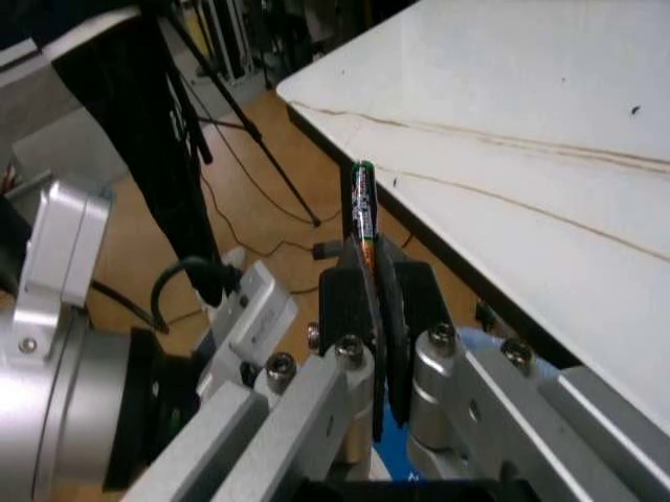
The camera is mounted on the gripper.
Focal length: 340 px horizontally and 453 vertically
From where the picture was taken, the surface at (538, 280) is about 10.5 in away.
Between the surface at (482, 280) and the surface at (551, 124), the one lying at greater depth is the surface at (551, 124).
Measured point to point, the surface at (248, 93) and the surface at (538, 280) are 118.9 in apart.
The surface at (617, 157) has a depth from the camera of 12.5 in.
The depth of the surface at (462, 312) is 47.5 in.
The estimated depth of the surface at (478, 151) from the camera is 14.9 in.
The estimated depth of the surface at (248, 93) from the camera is 116.2 in.
